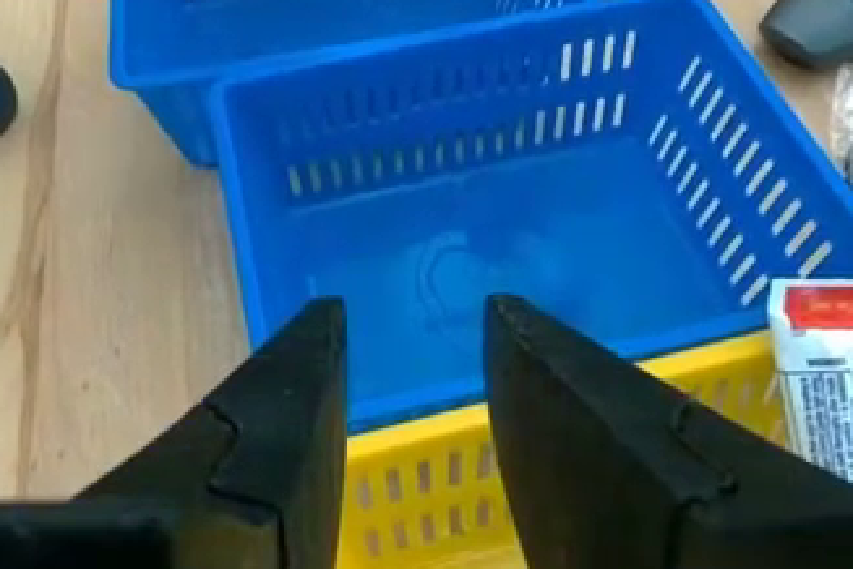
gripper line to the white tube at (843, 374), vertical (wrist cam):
Down by 42 mm.
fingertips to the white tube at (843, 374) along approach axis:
53 mm.
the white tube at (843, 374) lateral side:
Right.
